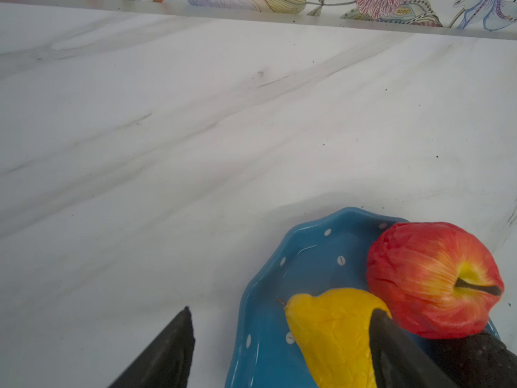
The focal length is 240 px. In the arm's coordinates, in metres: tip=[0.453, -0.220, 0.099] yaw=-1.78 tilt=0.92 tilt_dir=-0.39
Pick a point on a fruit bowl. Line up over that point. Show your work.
Fruit bowl: at (318, 260)
Spot straight below the gripper: (259, 316)
Error right in the image ≈ 0.045 m
Error up in the image ≈ 0.035 m
Image right, in the arm's axes = (cos(yaw), sin(yaw)) = (cos(-1.78), sin(-1.78)) = (-0.208, -0.978)
Image up, in the arm's axes = (-sin(yaw), cos(yaw)) = (0.978, -0.208)
Move = error right * image right + error up * image up = 0.045 * (-0.208, -0.978) + 0.035 * (0.978, -0.208) = (0.025, -0.051) m
New position = tip + move = (0.453, -0.220) + (0.025, -0.051) = (0.478, -0.271) m
Length of the move = sqrt(0.025^2 + (-0.051)^2) = 0.057 m
Lined up to begin with (within 0.02 m)? 0.057 >= 0.02, so no
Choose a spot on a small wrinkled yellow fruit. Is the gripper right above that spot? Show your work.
Small wrinkled yellow fruit: at (329, 319)
Spot straight below the gripper: (259, 316)
Error right in the image ≈ 0.032 m
Error up in the image ≈ 0.001 m
Image right, in the arm's axes = (cos(yaw), sin(yaw)) = (cos(-1.78), sin(-1.78)) = (-0.208, -0.978)
Image up, in the arm's axes = (-sin(yaw), cos(yaw)) = (0.978, -0.208)
Move = error right * image right + error up * image up = 0.032 * (-0.208, -0.978) + 0.001 * (0.978, -0.208) = (-0.006, -0.032) m
New position = tip + move = (0.453, -0.220) + (-0.006, -0.032) = (0.447, -0.252) m
Length of the move = sqrt((-0.006)^2 + (-0.032)^2) = 0.033 m
Lined up (within 0.02 m)? 0.033 >= 0.02, so no
